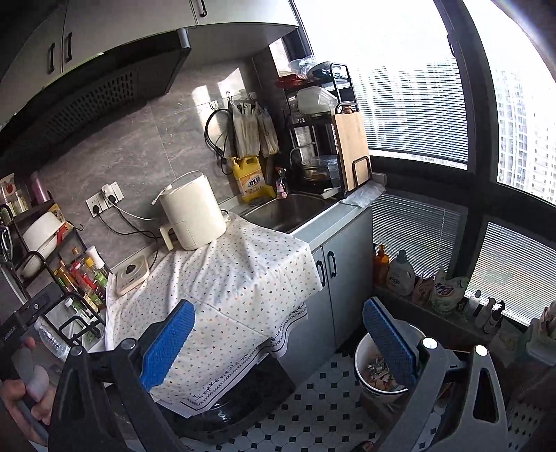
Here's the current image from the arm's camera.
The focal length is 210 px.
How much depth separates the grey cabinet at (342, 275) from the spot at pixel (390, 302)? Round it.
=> 19 cm
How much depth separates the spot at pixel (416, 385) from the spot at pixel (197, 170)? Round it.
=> 90 cm
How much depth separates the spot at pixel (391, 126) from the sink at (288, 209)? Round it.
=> 32 cm
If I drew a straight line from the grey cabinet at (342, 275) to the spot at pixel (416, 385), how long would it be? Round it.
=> 85 cm
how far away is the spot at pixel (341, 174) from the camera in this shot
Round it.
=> 77 cm
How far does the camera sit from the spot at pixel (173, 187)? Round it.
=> 71 cm
